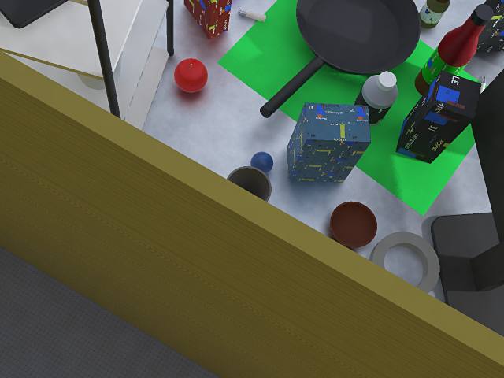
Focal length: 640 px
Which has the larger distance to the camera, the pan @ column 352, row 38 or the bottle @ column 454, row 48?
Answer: Ranking the pan @ column 352, row 38 and the bottle @ column 454, row 48 by depth, the farther comes out as the pan.
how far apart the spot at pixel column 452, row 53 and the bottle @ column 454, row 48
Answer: The real-world distance between the spot at pixel column 452, row 53 and the bottle @ column 454, row 48 is approximately 0.011 meters.
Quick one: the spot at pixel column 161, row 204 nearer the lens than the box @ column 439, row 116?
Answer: yep
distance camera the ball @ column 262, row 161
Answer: From where the picture was taken, the ball @ column 262, row 161 is about 1.080 meters away.
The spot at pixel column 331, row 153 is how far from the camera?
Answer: The camera is separated from the spot at pixel column 331, row 153 by 1.004 meters.
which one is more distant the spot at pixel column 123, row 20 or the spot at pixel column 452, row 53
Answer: Of the pair the spot at pixel column 123, row 20 and the spot at pixel column 452, row 53, the one farther out is the spot at pixel column 452, row 53.
